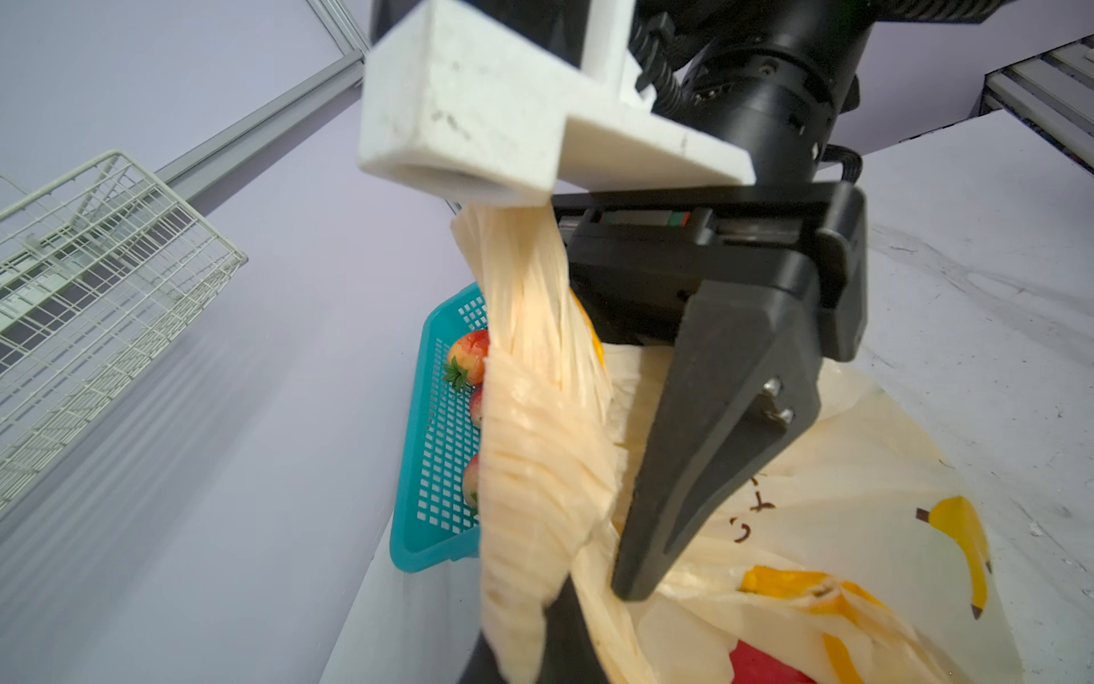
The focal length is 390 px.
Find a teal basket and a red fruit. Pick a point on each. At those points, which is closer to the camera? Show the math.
Teal basket: pixel (435, 525), depth: about 35.5 cm
Red fruit: pixel (465, 369), depth: about 47.7 cm
Depths: 35.5 < 47.7
Answer: teal basket
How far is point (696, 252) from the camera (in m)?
0.097
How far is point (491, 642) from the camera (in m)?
0.062
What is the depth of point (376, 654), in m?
0.383
